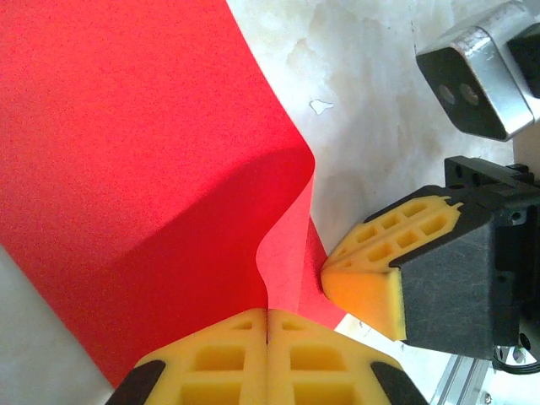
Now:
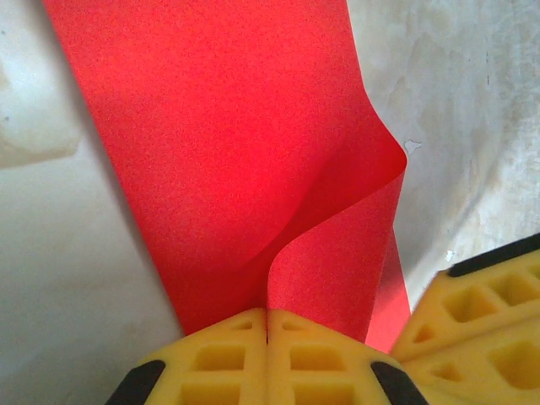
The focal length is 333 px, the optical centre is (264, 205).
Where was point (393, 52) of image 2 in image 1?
[290, 14]
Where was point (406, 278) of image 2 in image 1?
[324, 237]
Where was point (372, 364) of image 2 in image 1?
on the gripper
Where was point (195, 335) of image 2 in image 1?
on the gripper
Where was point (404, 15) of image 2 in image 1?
out of view
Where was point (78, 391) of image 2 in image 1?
out of view
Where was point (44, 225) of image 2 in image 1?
out of view
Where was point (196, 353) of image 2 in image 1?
on the gripper
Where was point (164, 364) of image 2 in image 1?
on the gripper
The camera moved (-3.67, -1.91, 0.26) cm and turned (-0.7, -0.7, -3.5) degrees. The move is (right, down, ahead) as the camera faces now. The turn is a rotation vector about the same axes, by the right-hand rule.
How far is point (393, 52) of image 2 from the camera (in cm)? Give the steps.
Same point in image 1: (290, 14)
Lens distortion: small
With the camera's turn undone = (290, 14) rotated by (0.7, 0.7, 3.5) degrees = (306, 10)
Disparity in x = 306 - 393 = -87 px
Pixels from centre = 306 - 264 = 42 px
Depth = (focal length * move right - pixels from centre * move ahead) / disparity = (333 * (-3.67) - 42 * 0.26) / (-87) = (-1222.11 - 10.92) / (-87) = -1233.03 / (-87) = 14.2 cm
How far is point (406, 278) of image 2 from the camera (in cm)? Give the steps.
Same point in image 1: (324, 237)
Lens distortion: small
With the camera's turn undone = (324, 237) rotated by (0.7, 0.7, 3.5) degrees = (326, 237)
Disparity in x = 326 - 406 = -80 px
Pixels from centre = 326 - 264 = 62 px
Depth = (focal length * move right - pixels from centre * move ahead) / disparity = (333 * (-3.67) - 62 * 0.26) / (-80) = (-1222.11 - 16.12) / (-80) = -1238.23 / (-80) = 15.5 cm
